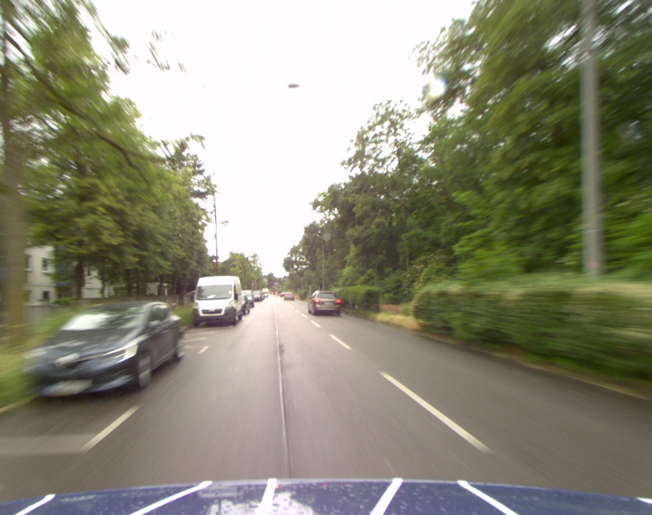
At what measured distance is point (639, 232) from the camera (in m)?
12.4

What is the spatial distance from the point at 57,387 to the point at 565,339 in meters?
8.29

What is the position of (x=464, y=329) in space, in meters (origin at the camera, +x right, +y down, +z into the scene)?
(3.58, 1.97, 10.43)

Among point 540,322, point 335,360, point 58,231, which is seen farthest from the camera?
point 58,231

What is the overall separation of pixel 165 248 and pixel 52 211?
993cm

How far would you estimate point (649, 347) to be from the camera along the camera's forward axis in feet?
18.1

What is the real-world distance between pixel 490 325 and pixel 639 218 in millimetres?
8510

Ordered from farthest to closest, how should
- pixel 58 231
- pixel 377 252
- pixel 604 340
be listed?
pixel 377 252, pixel 58 231, pixel 604 340

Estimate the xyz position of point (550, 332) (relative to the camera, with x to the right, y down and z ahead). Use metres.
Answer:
(4.04, 1.42, 7.39)

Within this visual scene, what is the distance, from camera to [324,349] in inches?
395

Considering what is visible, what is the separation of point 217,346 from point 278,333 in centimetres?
361

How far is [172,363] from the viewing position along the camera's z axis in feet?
25.9

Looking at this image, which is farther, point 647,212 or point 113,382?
point 647,212

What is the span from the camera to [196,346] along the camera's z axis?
11138 mm

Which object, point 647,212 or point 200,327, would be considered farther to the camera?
point 200,327

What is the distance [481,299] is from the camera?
9.54m

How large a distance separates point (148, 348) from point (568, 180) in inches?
618

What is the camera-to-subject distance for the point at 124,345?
5.40m

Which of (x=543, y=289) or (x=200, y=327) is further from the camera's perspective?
(x=200, y=327)

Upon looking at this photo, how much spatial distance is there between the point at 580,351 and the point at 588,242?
376 inches

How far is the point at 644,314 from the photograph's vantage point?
574cm

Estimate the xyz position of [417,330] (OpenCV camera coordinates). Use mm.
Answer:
(3302, 2778, 14367)

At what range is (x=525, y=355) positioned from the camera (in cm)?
881
